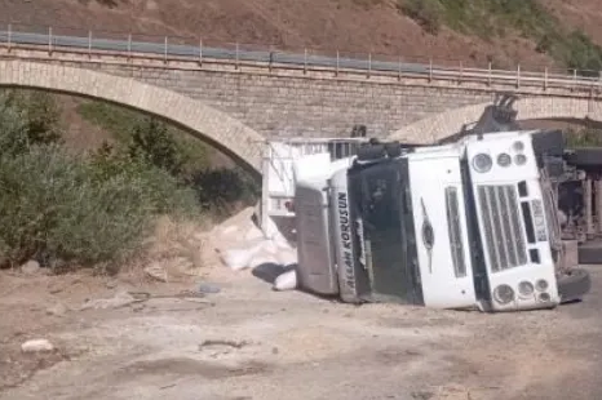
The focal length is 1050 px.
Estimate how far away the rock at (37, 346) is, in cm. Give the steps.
Edges: (20, 346), (53, 344)
Actual size ≈ 31.5 cm
Size in pixels = √((53 - 20)² + (346 - 344)²) = 33 px
Depth = focal length · actual size / size in pixels = 1050 · 31.5 / 33 = 1002.3 cm
